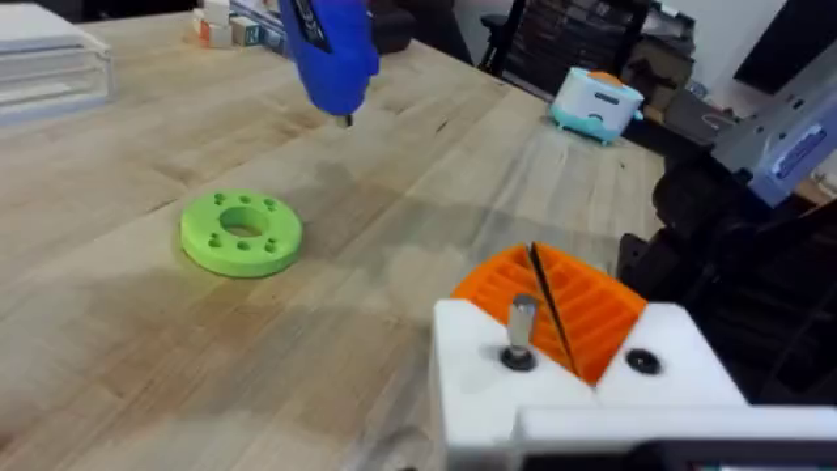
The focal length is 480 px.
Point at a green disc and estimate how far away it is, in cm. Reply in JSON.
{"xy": [239, 224], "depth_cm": 38.4}
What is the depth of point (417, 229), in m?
0.467
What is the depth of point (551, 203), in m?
0.603
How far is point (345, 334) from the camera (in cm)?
34.0
